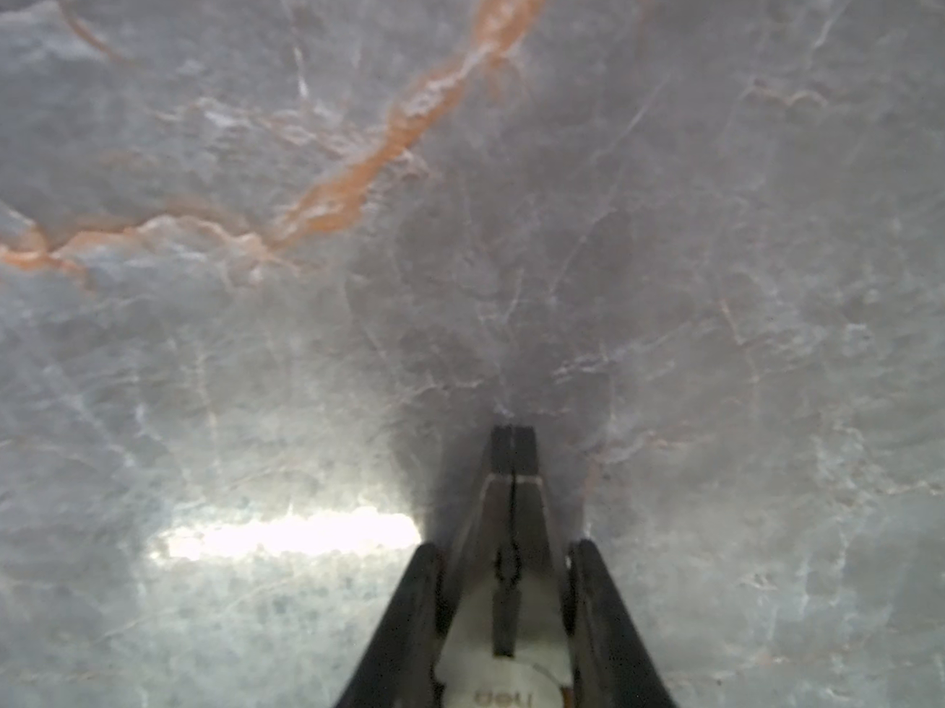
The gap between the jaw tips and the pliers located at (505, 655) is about 1.6 cm.
